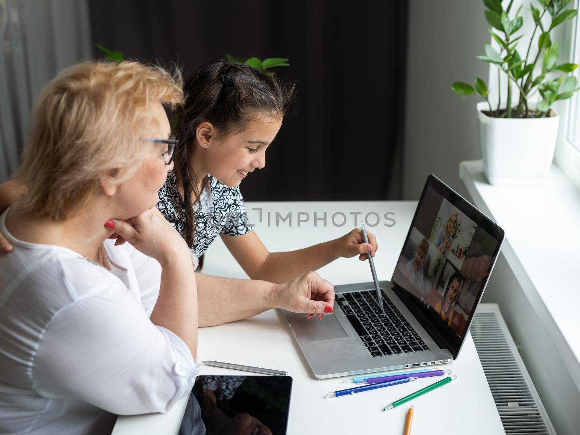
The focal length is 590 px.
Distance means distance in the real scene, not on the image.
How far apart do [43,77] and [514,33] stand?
79.2 inches

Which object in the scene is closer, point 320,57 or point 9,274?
point 9,274

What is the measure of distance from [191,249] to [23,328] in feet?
1.94

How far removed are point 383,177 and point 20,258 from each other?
2269 mm

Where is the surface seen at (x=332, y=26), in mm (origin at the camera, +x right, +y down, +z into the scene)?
(189, -841, 2597)

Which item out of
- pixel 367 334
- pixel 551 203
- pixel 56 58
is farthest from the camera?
pixel 56 58

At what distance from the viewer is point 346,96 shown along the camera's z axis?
2.71m

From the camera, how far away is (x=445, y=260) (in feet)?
3.36

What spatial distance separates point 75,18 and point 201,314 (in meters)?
2.01

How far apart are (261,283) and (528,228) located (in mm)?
599

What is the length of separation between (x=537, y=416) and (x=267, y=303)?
528mm

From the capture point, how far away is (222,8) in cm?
258

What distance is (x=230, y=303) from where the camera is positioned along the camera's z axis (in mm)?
1073

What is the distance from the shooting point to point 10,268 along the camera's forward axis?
75 cm

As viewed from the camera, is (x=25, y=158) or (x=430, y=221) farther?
(x=430, y=221)

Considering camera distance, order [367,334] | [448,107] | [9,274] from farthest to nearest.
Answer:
[448,107] → [367,334] → [9,274]

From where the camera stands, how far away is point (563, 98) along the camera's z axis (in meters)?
1.37

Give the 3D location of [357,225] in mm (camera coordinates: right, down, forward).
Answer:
(177, 20, 1539)

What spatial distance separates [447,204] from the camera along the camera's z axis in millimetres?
1065

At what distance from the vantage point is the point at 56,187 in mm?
755

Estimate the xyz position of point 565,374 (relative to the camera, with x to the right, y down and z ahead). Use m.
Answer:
(0.54, 0.30, 1.13)

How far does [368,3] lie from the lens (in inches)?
100

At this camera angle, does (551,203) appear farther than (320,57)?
No
